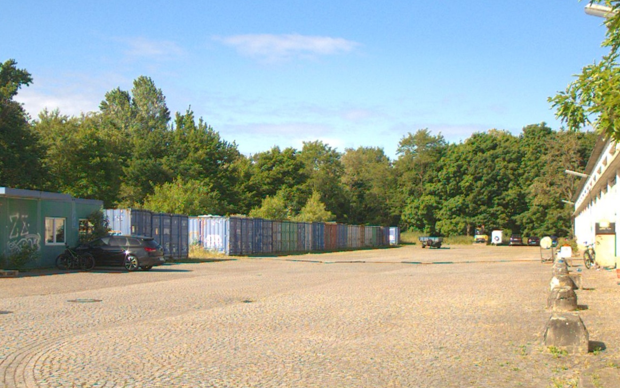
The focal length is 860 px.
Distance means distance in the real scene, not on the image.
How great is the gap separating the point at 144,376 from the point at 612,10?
5886 millimetres

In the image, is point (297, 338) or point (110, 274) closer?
point (297, 338)

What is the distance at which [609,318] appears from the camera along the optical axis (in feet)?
46.5

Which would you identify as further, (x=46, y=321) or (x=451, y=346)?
(x=46, y=321)

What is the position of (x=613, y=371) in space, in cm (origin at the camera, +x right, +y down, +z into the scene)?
(303, 169, 866)

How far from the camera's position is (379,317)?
1541cm

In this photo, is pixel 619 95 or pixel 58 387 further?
pixel 58 387

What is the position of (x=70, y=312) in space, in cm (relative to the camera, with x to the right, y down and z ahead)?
(-479, 226, 1702)

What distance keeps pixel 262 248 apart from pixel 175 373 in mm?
55550

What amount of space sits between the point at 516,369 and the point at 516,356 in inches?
31.8

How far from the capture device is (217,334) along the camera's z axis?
43.4 feet

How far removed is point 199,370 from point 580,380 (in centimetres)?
411

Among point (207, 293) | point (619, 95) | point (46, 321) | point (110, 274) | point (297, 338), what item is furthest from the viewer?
point (110, 274)

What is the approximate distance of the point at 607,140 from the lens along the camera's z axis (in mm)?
8738

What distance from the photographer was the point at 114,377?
9.18 metres

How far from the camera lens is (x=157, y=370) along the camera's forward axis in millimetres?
9692

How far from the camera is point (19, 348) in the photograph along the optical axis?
459 inches

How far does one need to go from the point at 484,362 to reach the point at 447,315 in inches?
211

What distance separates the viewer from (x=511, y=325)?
13.4m

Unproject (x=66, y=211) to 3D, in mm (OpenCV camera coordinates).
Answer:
(-10896, 759, 38253)

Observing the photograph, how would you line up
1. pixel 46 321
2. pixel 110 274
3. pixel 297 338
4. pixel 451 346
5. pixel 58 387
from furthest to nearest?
pixel 110 274 > pixel 46 321 > pixel 297 338 > pixel 451 346 > pixel 58 387

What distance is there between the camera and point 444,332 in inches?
498

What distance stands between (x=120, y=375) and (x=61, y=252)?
29.7 m
